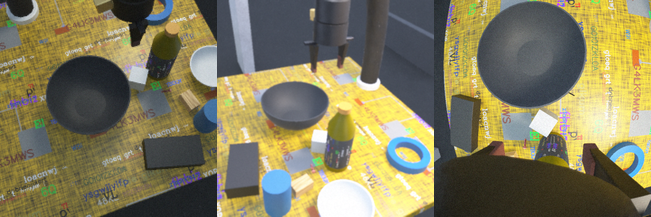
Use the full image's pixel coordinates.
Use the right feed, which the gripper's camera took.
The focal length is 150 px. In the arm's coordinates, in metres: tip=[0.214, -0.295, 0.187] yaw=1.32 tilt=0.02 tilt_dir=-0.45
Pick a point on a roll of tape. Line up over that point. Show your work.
Roll of tape: pixel (626, 149)
Spot straight below the gripper: (552, 103)
Error right in the picture ≈ 0.184 m
Error up in the picture ≈ -0.106 m
Picture right, in the arm's axes = (cos(yaw), sin(yaw)) = (cos(1.32), sin(1.32)) = (0.248, 0.969)
Picture up, in the arm's axes = (-sin(yaw), cos(yaw)) = (-0.969, 0.248)
Move = error right × picture right + error up × picture up = 0.184 × (0.248, 0.969) + (-0.106) × (-0.969, 0.248) = (0.148, 0.152) m
Goal = tip + move = (0.214, -0.295) + (0.148, 0.152) = (0.362, -0.143) m
Distance to move = √(0.148² + 0.152²) = 0.212 m
Lined up before moving (within 0.02 m)? 0.212 ≥ 0.02, so no
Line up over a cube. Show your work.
Cube: pixel (544, 121)
Spot straight below the gripper: (552, 103)
Error right in the picture ≈ -0.014 m
Error up in the picture ≈ -0.029 m
Picture right, in the arm's axes = (cos(yaw), sin(yaw)) = (cos(1.32), sin(1.32)) = (0.248, 0.969)
Picture up, in the arm's axes = (-sin(yaw), cos(yaw)) = (-0.969, 0.248)
Move = error right × picture right + error up × picture up = -0.014 × (0.248, 0.969) + (-0.029) × (-0.969, 0.248) = (0.025, -0.021) m
Goal = tip + move = (0.214, -0.295) + (0.025, -0.021) = (0.239, -0.316) m
Distance to move = √(0.025² + (-0.021)²) = 0.033 m
Lined up before moving (within 0.02 m)? 0.033 ≥ 0.02, so no
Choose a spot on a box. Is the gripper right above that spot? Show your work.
Box: pixel (464, 122)
Spot straight below the gripper: (552, 103)
Error right in the picture ≈ -0.207 m
Error up in the picture ≈ -0.039 m
Picture right, in the arm's axes = (cos(yaw), sin(yaw)) = (cos(1.32), sin(1.32)) = (0.248, 0.969)
Picture up, in the arm's axes = (-sin(yaw), cos(yaw)) = (-0.969, 0.248)
Move = error right × picture right + error up × picture up = -0.207 × (0.248, 0.969) + (-0.039) × (-0.969, 0.248) = (-0.014, -0.210) m
Goal = tip + move = (0.214, -0.295) + (-0.014, -0.210) = (0.200, -0.505) m
Distance to move = √((-0.014)² + (-0.210)²) = 0.210 m
Lined up (within 0.02 m)? 0.210 ≥ 0.02, so no
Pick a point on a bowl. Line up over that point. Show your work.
Bowl: pixel (531, 54)
Spot straight below the gripper: (552, 103)
Error right in the picture ≈ -0.046 m
Error up in the picture ≈ 0.109 m
Picture right, in the arm's axes = (cos(yaw), sin(yaw)) = (cos(1.32), sin(1.32)) = (0.248, 0.969)
Picture up, in the arm's axes = (-sin(yaw), cos(yaw)) = (-0.969, 0.248)
Move = error right × picture right + error up × picture up = -0.046 × (0.248, 0.969) + 0.109 × (-0.969, 0.248) = (-0.117, -0.018) m
Goal = tip + move = (0.214, -0.295) + (-0.117, -0.018) = (0.097, -0.313) m
Distance to move = √((-0.117)² + (-0.018)²) = 0.118 m
Lined up before moving (within 0.02 m)? 0.118 ≥ 0.02, so no
